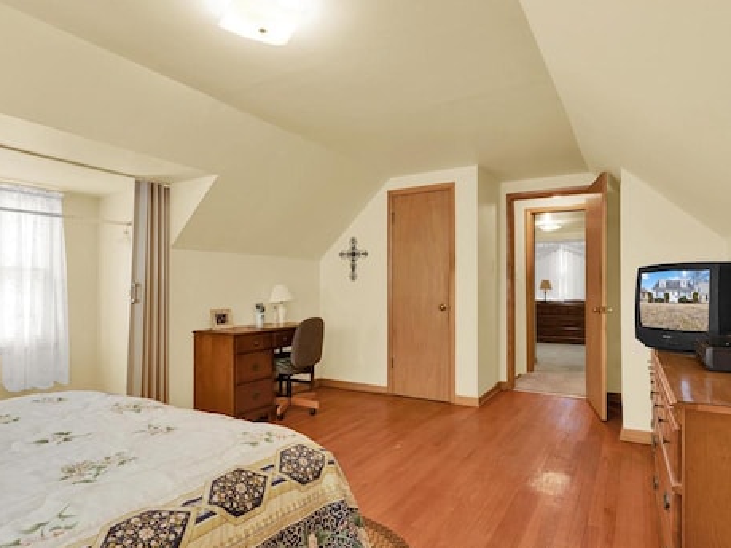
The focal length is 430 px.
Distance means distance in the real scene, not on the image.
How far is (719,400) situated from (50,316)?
4.41m

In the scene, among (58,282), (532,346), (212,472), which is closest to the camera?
(212,472)

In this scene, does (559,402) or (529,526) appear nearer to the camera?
(529,526)

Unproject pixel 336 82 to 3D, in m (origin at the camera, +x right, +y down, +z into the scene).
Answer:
(-0.16, -1.13, 2.58)

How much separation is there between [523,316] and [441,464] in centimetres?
314

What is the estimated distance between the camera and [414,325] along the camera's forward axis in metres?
4.55

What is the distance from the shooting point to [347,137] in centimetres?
357

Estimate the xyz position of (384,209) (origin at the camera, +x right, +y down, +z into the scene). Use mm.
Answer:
(223, -716, 4834)

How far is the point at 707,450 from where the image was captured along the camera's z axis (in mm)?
1233

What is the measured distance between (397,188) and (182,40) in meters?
2.88

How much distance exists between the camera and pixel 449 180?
4393mm

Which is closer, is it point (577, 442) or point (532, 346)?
point (577, 442)

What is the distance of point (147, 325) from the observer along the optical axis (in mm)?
3518

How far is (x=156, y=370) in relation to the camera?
356 centimetres

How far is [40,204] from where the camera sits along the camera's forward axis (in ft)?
11.9

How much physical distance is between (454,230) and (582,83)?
7.97ft

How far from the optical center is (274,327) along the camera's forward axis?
13.5ft

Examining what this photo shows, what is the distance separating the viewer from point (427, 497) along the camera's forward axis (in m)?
2.34

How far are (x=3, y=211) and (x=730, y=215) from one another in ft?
15.7

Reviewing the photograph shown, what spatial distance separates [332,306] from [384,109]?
2.75 m

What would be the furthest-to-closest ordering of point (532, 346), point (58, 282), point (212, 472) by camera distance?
point (532, 346), point (58, 282), point (212, 472)

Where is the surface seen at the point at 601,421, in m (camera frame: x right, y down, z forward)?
(2.04, 1.28, 3.61)

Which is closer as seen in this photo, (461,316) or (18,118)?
(18,118)
